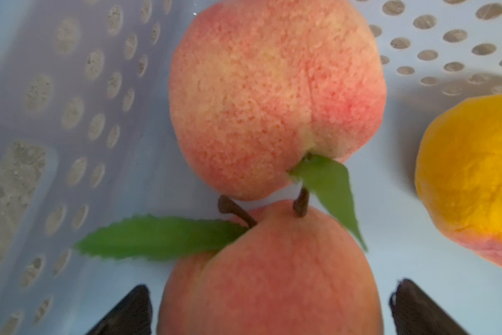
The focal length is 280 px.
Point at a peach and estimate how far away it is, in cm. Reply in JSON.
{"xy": [279, 90], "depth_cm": 7.6}
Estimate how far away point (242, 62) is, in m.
0.077
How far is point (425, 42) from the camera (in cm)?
12.5
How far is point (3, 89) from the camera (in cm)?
5.7
